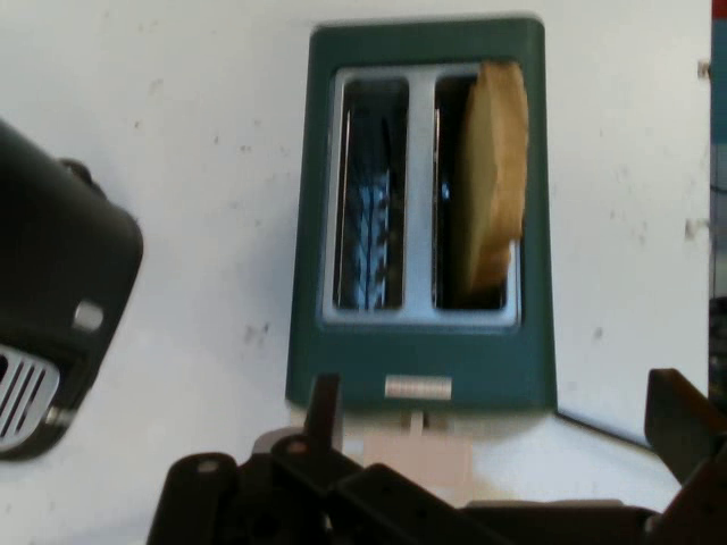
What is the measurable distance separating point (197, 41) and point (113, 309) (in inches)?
9.38

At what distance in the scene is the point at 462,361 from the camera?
0.314 metres

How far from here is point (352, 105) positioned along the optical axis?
15.04 inches

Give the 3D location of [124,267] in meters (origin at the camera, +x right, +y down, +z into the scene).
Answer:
(-0.175, -0.003, 0.504)

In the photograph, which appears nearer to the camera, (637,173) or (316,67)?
(316,67)

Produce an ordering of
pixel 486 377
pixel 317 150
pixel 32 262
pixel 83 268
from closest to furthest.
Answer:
1. pixel 486 377
2. pixel 317 150
3. pixel 32 262
4. pixel 83 268

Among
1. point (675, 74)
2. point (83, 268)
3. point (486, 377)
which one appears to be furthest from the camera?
point (675, 74)

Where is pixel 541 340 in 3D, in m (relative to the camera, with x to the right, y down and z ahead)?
(0.080, 0.031, 0.313)

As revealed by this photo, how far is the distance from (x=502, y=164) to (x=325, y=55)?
0.441ft

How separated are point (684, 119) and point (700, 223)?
8.0cm

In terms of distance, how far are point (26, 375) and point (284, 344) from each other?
0.173 metres

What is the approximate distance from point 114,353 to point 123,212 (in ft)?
0.347

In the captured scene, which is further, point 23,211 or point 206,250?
point 206,250

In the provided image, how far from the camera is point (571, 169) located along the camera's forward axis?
19.85 inches

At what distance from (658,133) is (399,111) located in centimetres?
22.4

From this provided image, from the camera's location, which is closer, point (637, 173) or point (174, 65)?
point (637, 173)

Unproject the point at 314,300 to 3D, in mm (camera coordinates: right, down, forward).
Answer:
(-24, 14, 332)

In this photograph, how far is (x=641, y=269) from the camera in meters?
0.477

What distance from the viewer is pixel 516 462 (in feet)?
1.476

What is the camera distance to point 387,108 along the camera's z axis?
1.274ft

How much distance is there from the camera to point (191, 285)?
516 millimetres

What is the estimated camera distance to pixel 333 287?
0.336m

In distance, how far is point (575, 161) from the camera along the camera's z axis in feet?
1.659
